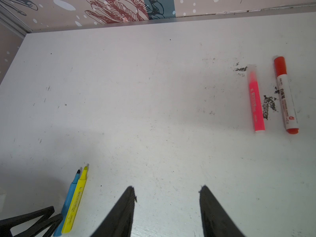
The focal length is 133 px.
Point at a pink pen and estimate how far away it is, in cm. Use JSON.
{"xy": [256, 103], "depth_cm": 25.3}
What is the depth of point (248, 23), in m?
0.322
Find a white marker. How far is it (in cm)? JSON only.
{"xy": [287, 98], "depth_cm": 24.3}
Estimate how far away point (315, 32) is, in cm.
28.0
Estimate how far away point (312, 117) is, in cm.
23.7
